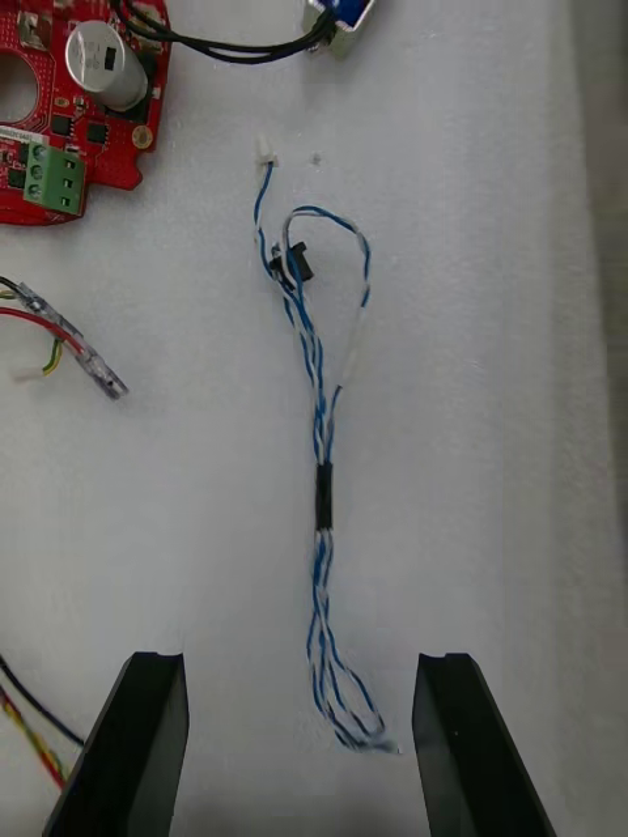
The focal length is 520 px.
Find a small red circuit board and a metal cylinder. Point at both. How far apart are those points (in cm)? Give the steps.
Small red circuit board: pixel (51, 28), depth ≈ 14.2 cm
Metal cylinder: pixel (94, 56), depth ≈ 12.7 cm
Gap across the image ≈ 2.6 cm
Depth gap = 14.2 - 12.7 = 1.5 cm
Straight-line distance = sqrt(gap across the image^2 + depth gap^2) = sqrt(2.6^2 + 1.5^2) = 3.0 cm
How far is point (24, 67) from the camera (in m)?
0.150
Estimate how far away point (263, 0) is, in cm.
14.8
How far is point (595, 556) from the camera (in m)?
0.150
